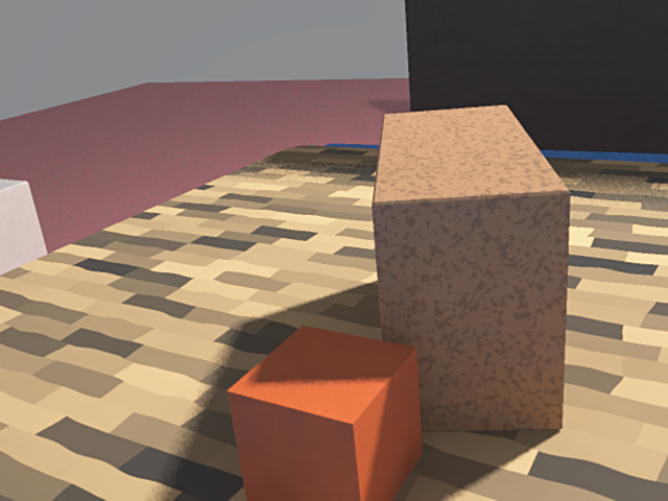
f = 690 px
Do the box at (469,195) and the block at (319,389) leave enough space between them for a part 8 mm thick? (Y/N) N
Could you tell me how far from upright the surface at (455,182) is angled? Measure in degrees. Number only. 90
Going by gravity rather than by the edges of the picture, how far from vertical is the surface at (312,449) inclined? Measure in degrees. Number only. 0
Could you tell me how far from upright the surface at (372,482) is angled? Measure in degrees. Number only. 0
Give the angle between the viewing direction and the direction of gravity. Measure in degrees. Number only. 68
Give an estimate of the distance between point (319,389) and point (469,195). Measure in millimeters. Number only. 68
